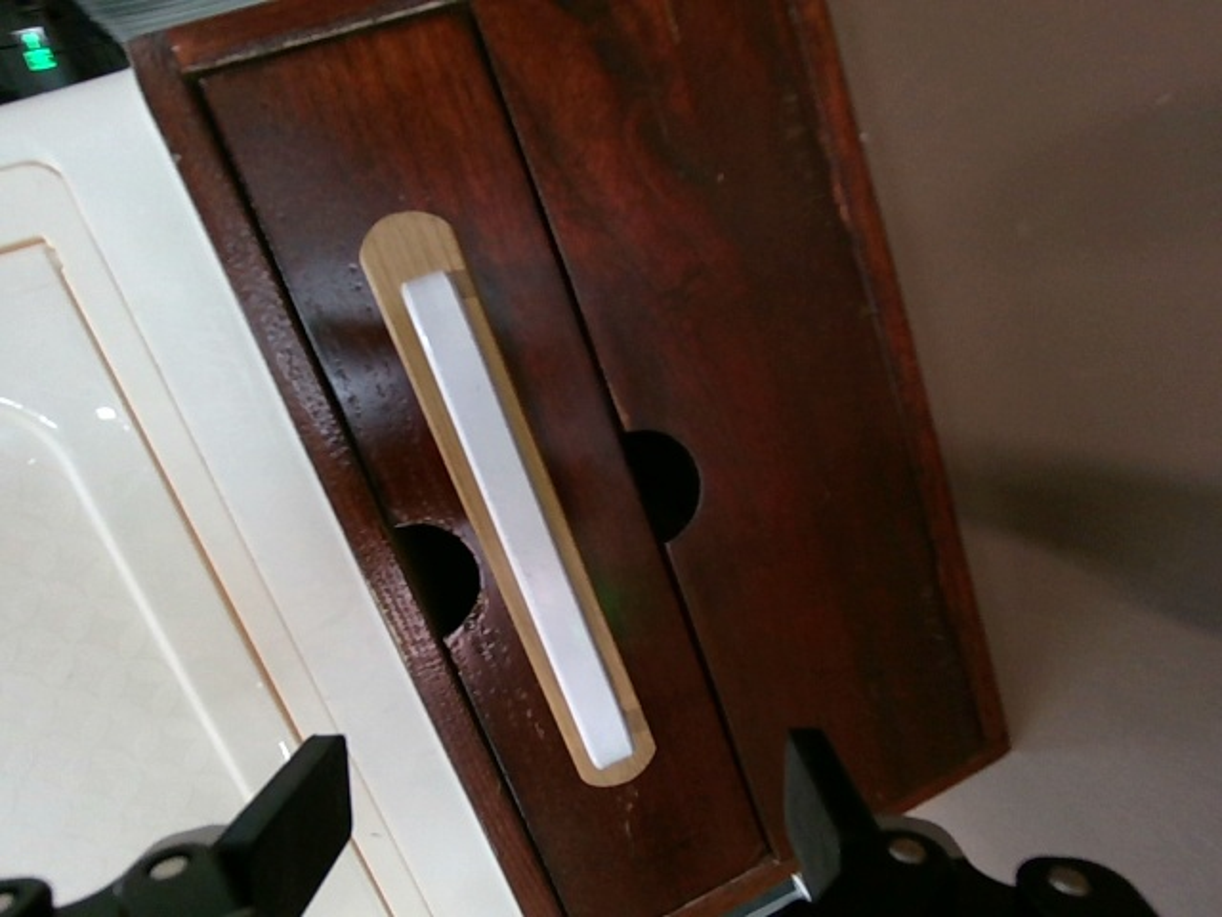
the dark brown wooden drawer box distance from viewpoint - 239 mm
